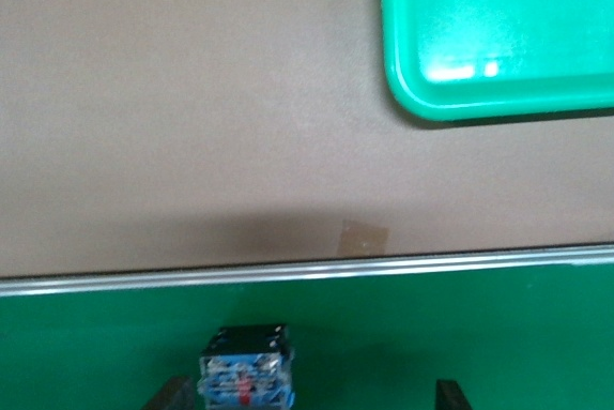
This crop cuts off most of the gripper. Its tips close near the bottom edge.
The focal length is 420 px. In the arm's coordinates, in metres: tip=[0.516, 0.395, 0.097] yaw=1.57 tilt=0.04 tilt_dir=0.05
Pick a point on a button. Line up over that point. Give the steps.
Button: pixel (246, 393)
Going straight down, the gripper lands at: (321, 353)
Error right in the image ≈ -0.029 m
Error up in the image ≈ -0.002 m
Image right, in the arm's axes = (cos(yaw), sin(yaw)) = (cos(1.57), sin(1.57)) = (0.001, 1.000)
Image up, in the arm's axes = (-sin(yaw), cos(yaw)) = (-1.000, 0.001)
Move = error right × image right + error up × image up = -0.029 × (0.001, 1.000) + (-0.002) × (-1.000, 0.001) = (0.002, -0.029) m
New position = tip + move = (0.516, 0.395) + (0.002, -0.029) = (0.518, 0.366) m
Length of the move = √(0.002² + (-0.029)²) = 0.029 m
Lined up already (within 0.02 m)? 0.029 ≥ 0.02, so no
